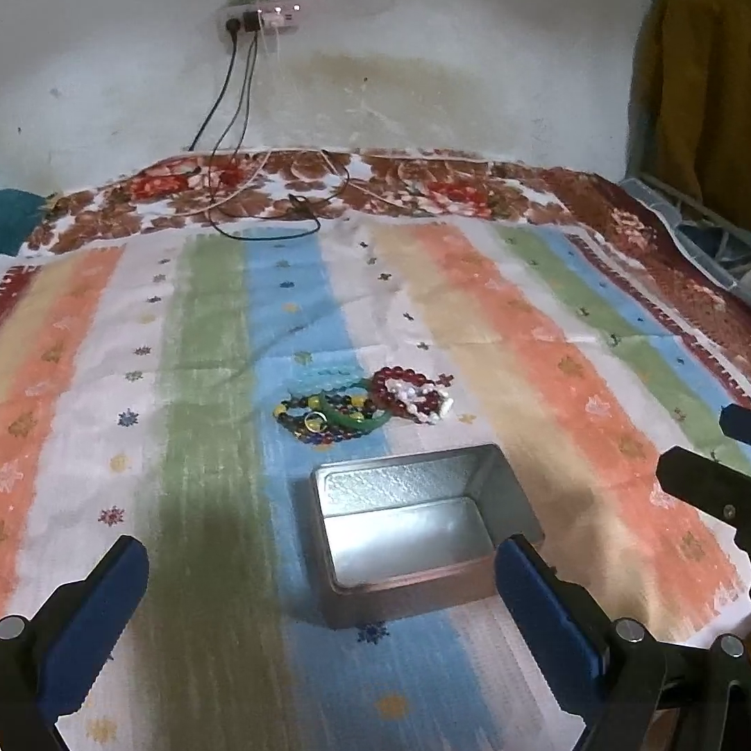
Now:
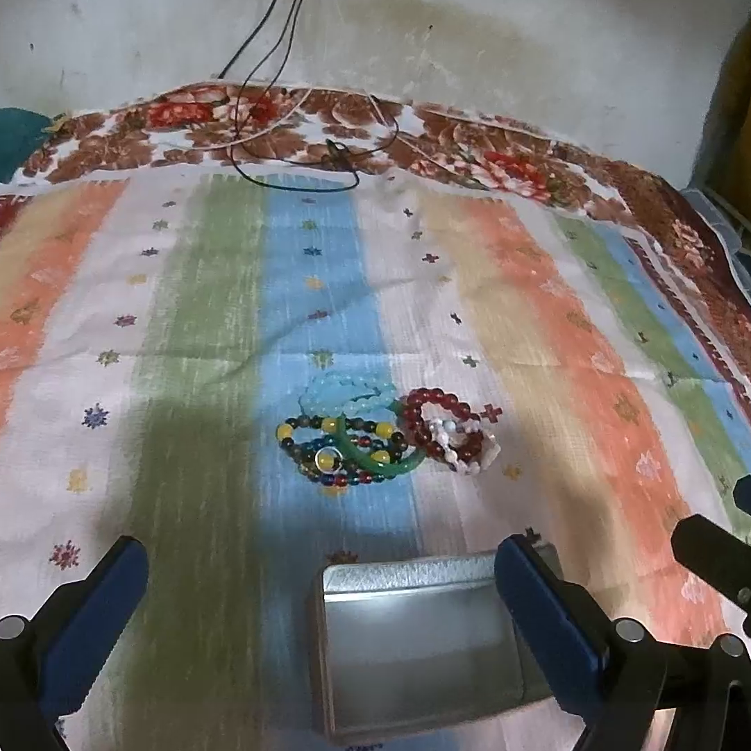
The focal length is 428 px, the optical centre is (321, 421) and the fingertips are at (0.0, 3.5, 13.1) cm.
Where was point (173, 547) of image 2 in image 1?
[199, 499]
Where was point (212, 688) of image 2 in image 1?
[238, 597]
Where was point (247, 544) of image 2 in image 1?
[257, 491]
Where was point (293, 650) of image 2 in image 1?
[303, 564]
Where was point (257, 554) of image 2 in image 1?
[266, 497]
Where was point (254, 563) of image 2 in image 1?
[264, 503]
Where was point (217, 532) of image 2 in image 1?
[233, 485]
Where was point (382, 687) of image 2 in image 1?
[383, 586]
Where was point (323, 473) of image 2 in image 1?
[313, 433]
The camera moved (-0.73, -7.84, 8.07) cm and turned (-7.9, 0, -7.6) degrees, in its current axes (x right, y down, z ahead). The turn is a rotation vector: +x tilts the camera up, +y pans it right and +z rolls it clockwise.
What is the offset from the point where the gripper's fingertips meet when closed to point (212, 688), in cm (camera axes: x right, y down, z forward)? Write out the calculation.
Match in image 1: (238, 597)
Lens distortion: too large to triangulate
Depth ≈ 20.5 cm
Right of the camera ≈ -6.3 cm
Down from the camera ≈ 15.3 cm
From the fingertips = (right, down, depth) − fingertips = (-6.3, 15.3, 20.5) − (0.0, 3.5, 13.1) = (-6.3, 11.8, 7.4) cm
Between the fingers? no
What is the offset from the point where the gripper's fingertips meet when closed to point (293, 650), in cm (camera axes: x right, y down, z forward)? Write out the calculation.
Match in image 1: (303, 564)
Lens distortion: too large to triangulate
Depth ≈ 22.7 cm
Right of the camera ≈ -1.7 cm
Down from the camera ≈ 13.5 cm
From the fingertips = (right, down, depth) − fingertips = (-1.7, 13.5, 22.7) − (0.0, 3.5, 13.1) = (-1.7, 10.0, 9.6) cm
Between the fingers? no
